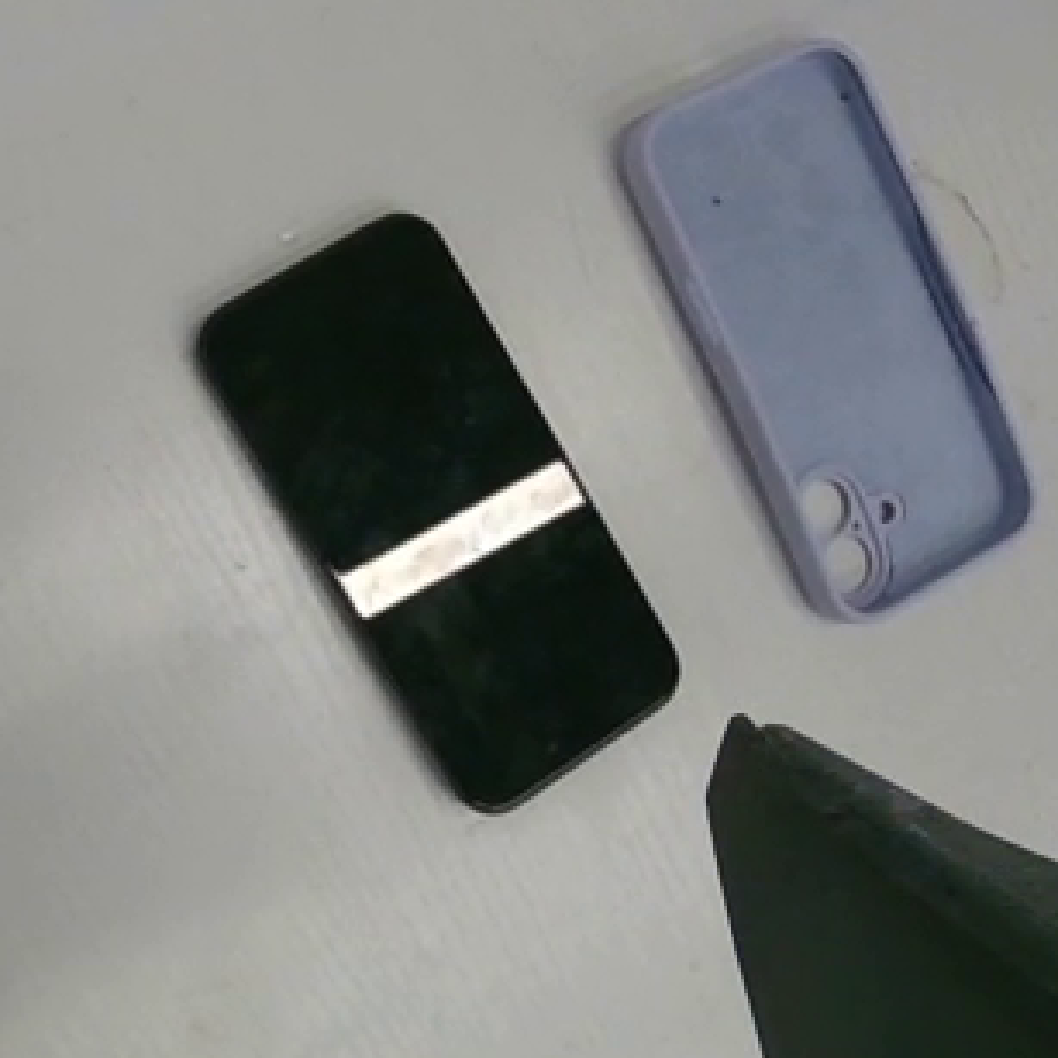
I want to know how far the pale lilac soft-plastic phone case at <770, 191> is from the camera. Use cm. The distance from the camera to the pale lilac soft-plastic phone case at <770, 191> is 37.0cm.
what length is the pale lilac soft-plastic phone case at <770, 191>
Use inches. The physical length of the pale lilac soft-plastic phone case at <770, 191> comes to roughly 6.0in.
